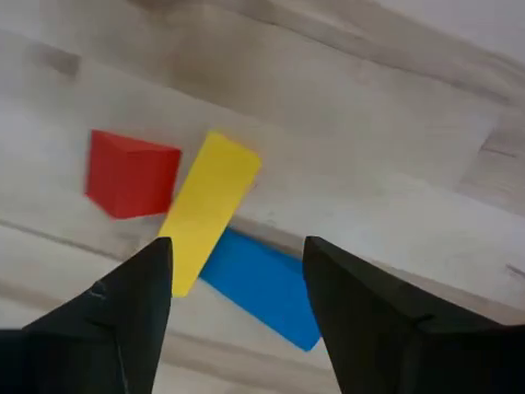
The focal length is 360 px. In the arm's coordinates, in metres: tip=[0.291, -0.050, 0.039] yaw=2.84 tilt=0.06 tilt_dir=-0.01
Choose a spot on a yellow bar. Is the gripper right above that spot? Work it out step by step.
Yellow bar: at (206, 211)
Spot straight below the gripper: (244, 204)
Error right in the image ~ -0.016 m
Error up in the image ~ -0.003 m
Image right, in the arm's axes = (cos(yaw), sin(yaw)) = (cos(2.84), sin(2.84)) = (-0.955, 0.297)
Image up, in the arm's axes = (-sin(yaw), cos(yaw)) = (-0.297, -0.955)
Move = error right * image right + error up * image up = -0.016 * (-0.955, 0.297) + (-0.003) * (-0.297, -0.955) = (0.016, -0.002) m
New position = tip + move = (0.291, -0.050) + (0.016, -0.002) = (0.307, -0.052) m
Length of the move = sqrt(0.016**2 + (-0.002)**2) = 0.016 m
Lined up (within 0.02 m)? 0.016 < 0.02, so yes
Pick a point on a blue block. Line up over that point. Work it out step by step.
Blue block: at (264, 286)
Spot straight below the gripper: (244, 204)
Error right in the image ~ 0.011 m
Error up in the image ~ -0.043 m
Image right, in the arm's axes = (cos(yaw), sin(yaw)) = (cos(2.84), sin(2.84)) = (-0.955, 0.297)
Image up, in the arm's axes = (-sin(yaw), cos(yaw)) = (-0.297, -0.955)
Move = error right * image right + error up * image up = 0.011 * (-0.955, 0.297) + (-0.043) * (-0.297, -0.955) = (0.002, 0.044) m
New position = tip + move = (0.291, -0.050) + (0.002, 0.044) = (0.293, -0.006) m
Length of the move = sqrt(0.002**2 + 0.044**2) = 0.044 m
Lined up before moving (within 0.02 m)? 0.044 >= 0.02, so no
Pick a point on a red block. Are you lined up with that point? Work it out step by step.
Red block: at (129, 173)
Spot straight below the gripper: (244, 204)
Error right in the image ~ -0.048 m
Error up in the image ~ 0.012 m
Image right, in the arm's axes = (cos(yaw), sin(yaw)) = (cos(2.84), sin(2.84)) = (-0.955, 0.297)
Image up, in the arm's axes = (-sin(yaw), cos(yaw)) = (-0.297, -0.955)
Move = error right * image right + error up * image up = -0.048 * (-0.955, 0.297) + 0.012 * (-0.297, -0.955) = (0.042, -0.026) m
New position = tip + move = (0.291, -0.050) + (0.042, -0.026) = (0.333, -0.076) m
Length of the move = sqrt(0.042**2 + (-0.026)**2) = 0.049 m
Lined up (within 0.02 m)? 0.049 >= 0.02, so no
